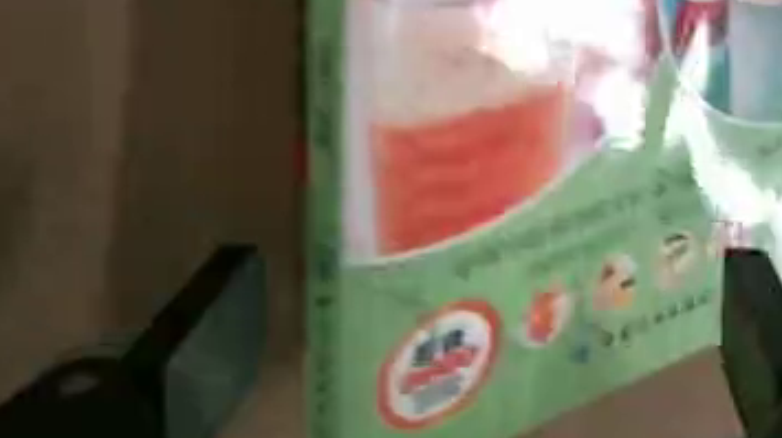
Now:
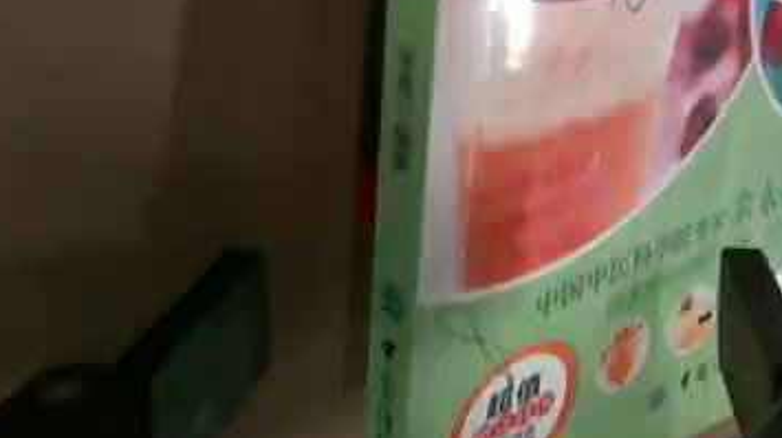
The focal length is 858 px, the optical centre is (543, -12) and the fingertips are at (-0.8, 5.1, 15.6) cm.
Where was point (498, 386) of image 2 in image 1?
[422, 338]
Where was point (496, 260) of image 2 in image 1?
[412, 228]
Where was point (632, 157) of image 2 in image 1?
[544, 139]
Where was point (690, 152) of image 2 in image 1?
[604, 135]
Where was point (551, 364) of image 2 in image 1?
[473, 320]
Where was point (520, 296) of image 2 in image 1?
[439, 259]
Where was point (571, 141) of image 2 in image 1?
[480, 125]
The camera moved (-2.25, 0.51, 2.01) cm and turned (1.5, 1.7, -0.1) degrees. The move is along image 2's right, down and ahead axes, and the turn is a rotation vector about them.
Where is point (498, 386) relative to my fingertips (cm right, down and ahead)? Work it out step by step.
Match in image 1: (422, 338)
Lens distortion: small
Without the rotation = (422, 338) rotated by (-1.5, -1.7, 0.1) degrees = (394, 366)
Disparity in x = 394 - 498 = -104 px
Pixels from centre = 394 - 543 = -149 px
Depth = (focal length * move right - pixels from centre * move ahead) / disparity = (858 * (-2.25) - (-149) * 2.01) / (-104) = (-1930.5 - (-299.49)) / (-104) = -1631.01 / (-104) = 15.7 cm
Right of the camera = (x - centre x) * depth / focal length = (498 - 543) * 15.7 / 858 = -0.8 cm
Down from the camera = (y - centre y) * depth / focal length = (386 - (-12)) * 15.7 / 858 = 7.3 cm
Offset = (right, down, depth) - fingertips = (-0.8, 7.3, 15.7) - (-0.8, 5.1, 15.6) = (0.0, 2.2, 0.1) cm
Between the fingers? no
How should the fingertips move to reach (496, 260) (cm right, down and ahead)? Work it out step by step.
Match in image 1: (412, 228)
Lens distortion: small
Without the rotation = (412, 228) rotated by (-1.5, -1.7, 0.1) degrees = (384, 253)
Disparity in x = 384 - 496 = -112 px
Pixels from centre = 384 - 543 = -159 px
Depth = (focal length * move right - pixels from centre * move ahead) / disparity = (858 * (-2.25) - (-159) * 2.01) / (-112) = (-1930.5 - (-319.59)) / (-112) = -1610.91 / (-112) = 14.4 cm
Right of the camera = (x - centre x) * depth / focal length = (496 - 543) * 14.4 / 858 = -0.8 cm
Down from the camera = (y - centre y) * depth / focal length = (260 - (-12)) * 14.4 / 858 = 4.6 cm
Offset = (right, down, depth) - fingertips = (-0.8, 4.6, 14.4) - (-0.8, 5.1, 15.6) = (0.0, -0.5, -1.2) cm
Between the fingers? yes
